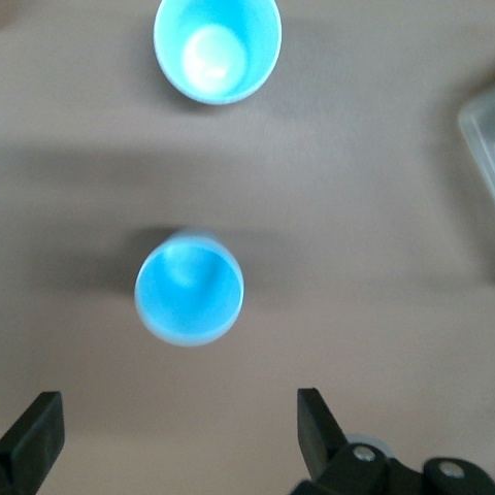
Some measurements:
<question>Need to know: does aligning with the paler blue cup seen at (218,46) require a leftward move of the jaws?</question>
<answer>No.</answer>
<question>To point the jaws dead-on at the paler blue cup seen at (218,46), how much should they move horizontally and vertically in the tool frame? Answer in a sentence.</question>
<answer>The in-plane displacement from the gripper axis to the paler blue cup seen at (218,46) amounts to 0.02 meters right and 0.20 meters up.</answer>
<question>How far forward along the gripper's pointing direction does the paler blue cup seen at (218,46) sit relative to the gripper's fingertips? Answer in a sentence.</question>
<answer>To be level with the paler blue cup seen at (218,46), the gripper must still advance 0.17 meters.</answer>
